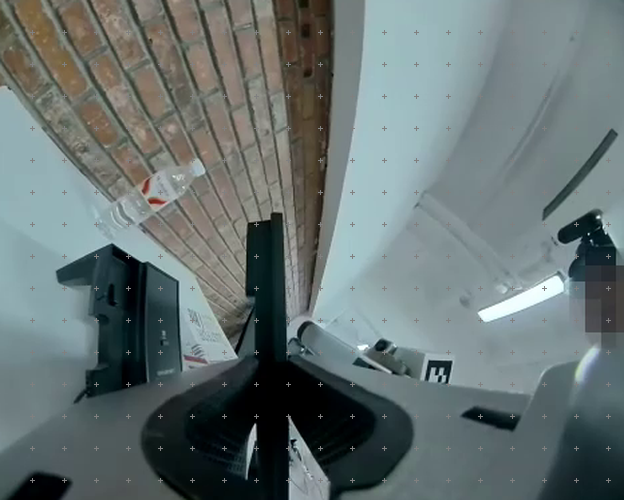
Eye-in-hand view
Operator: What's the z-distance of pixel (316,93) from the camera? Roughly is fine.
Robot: roughly 56 cm
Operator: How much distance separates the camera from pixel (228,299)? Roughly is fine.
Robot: roughly 113 cm
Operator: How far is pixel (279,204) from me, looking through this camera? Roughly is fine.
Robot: roughly 83 cm
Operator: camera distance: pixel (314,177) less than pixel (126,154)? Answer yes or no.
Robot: no
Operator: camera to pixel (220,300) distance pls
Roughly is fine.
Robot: roughly 106 cm
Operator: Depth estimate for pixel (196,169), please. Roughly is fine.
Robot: roughly 33 cm
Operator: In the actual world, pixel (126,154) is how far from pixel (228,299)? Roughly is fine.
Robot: roughly 98 cm
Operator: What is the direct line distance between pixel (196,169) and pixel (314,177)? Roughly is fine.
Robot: roughly 60 cm
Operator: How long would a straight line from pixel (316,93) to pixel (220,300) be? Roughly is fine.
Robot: roughly 109 cm
